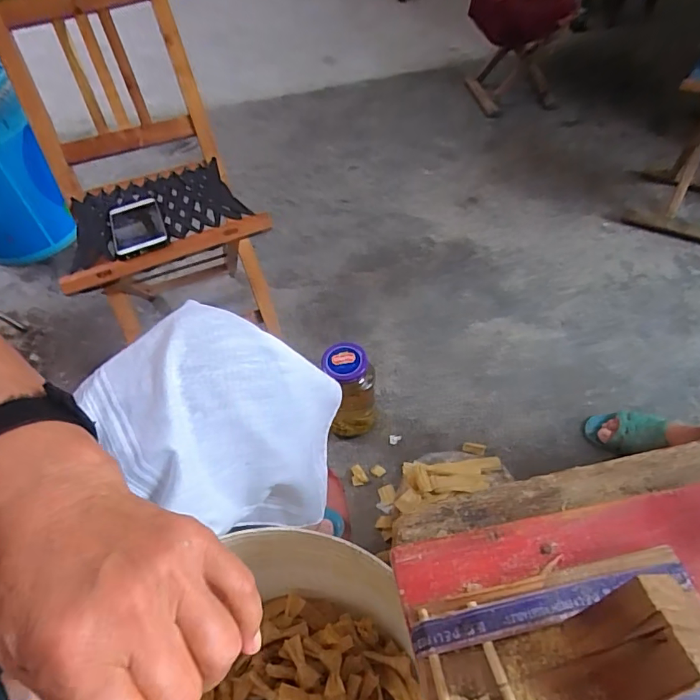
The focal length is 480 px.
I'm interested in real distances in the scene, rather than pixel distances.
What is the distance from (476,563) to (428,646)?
6.5 cm

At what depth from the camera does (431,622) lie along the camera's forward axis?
25.5 centimetres

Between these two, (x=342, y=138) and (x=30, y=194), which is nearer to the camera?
(x=30, y=194)

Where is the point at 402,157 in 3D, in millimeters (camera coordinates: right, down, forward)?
(155, -551, 1456)

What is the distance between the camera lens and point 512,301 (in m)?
1.08

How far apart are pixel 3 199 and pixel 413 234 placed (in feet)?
3.06

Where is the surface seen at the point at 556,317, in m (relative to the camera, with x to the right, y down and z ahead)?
(0.438, -0.063, 1.030)

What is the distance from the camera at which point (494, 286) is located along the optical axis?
3.627 feet

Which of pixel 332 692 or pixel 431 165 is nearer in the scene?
pixel 332 692

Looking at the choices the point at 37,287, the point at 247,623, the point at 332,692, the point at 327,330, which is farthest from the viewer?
the point at 37,287

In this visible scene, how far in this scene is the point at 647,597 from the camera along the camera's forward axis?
0.661 ft

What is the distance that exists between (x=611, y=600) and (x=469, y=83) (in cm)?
184.6

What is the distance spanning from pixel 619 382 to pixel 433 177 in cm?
79.7

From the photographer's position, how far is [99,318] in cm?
109.4

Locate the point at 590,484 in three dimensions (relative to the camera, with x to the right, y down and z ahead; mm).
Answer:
(172, 97, 338)

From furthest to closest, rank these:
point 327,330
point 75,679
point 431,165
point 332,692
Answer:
1. point 431,165
2. point 327,330
3. point 332,692
4. point 75,679

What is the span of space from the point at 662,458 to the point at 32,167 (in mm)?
1268

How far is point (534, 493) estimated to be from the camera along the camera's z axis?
0.34 m

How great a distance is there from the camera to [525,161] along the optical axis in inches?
54.47

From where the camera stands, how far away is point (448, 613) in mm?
260

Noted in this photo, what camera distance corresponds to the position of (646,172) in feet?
4.41

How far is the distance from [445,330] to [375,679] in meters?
0.70

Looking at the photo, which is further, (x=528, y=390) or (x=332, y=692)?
(x=528, y=390)
